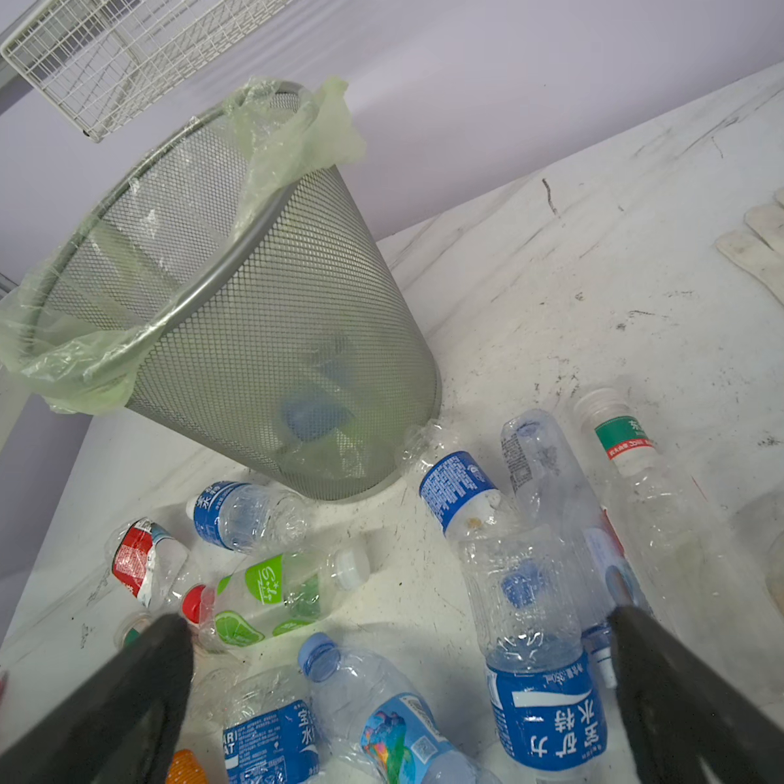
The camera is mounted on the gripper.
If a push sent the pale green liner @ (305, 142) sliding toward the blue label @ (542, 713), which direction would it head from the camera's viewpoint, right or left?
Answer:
right
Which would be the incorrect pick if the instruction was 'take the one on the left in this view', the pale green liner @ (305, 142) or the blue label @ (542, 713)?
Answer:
the blue label
